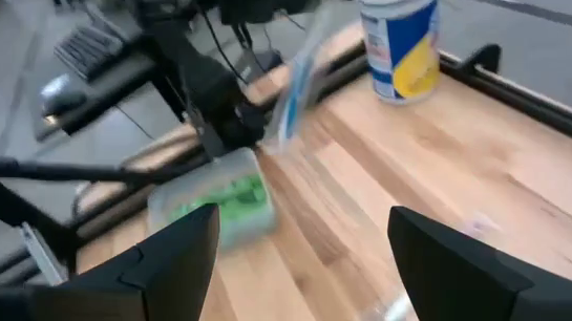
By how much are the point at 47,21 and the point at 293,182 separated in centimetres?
593.8

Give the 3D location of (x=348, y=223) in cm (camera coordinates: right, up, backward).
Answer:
(8.5, -8.7, -46.7)

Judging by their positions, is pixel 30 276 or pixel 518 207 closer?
pixel 518 207

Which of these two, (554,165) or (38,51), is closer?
(554,165)

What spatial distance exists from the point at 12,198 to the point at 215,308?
0.355 metres

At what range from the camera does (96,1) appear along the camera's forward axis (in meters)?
1.037

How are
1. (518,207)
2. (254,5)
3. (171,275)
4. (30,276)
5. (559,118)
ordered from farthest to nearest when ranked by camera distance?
(30,276), (559,118), (518,207), (254,5), (171,275)

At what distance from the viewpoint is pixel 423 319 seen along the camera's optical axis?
8.8 centimetres

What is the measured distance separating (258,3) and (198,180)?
357mm

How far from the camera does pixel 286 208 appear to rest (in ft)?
1.698

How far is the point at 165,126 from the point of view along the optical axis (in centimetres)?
228.6

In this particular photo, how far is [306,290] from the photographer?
0.427 metres

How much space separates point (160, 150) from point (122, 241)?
207mm

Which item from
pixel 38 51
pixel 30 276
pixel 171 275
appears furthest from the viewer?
pixel 38 51

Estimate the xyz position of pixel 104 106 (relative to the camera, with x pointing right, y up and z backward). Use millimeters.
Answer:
(-468, 139, -849)

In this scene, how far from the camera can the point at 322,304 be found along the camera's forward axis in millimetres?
409

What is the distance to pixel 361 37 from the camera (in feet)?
2.435

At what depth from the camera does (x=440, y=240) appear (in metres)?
0.080

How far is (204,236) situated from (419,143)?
48.6cm

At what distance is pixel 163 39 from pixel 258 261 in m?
0.369

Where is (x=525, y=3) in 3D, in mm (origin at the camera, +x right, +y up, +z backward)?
(1428, 938, -2071)

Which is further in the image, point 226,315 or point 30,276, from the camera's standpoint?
point 30,276

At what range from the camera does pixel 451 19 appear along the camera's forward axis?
2189mm
